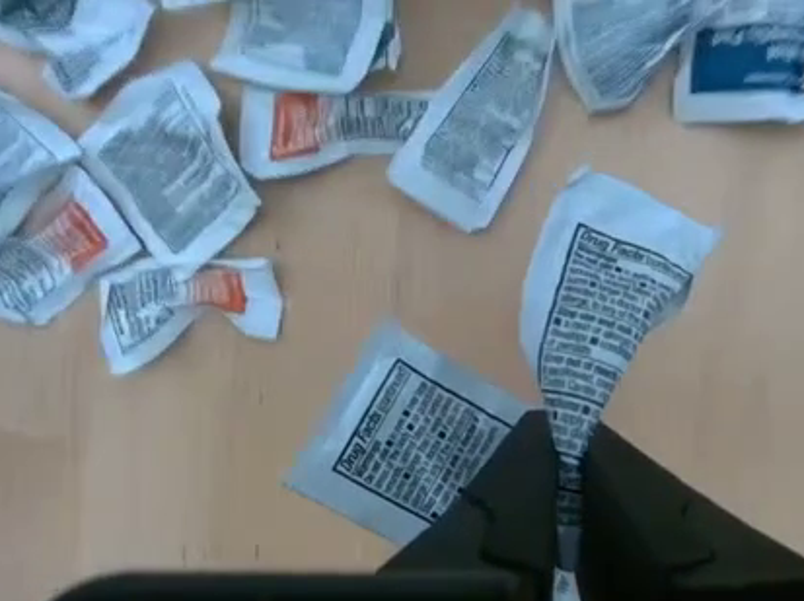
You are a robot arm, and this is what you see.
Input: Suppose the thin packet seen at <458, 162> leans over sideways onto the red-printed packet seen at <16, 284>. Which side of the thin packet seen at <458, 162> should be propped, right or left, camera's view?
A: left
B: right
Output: A
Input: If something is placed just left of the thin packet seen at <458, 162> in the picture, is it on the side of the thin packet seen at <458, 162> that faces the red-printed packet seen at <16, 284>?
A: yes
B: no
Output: A
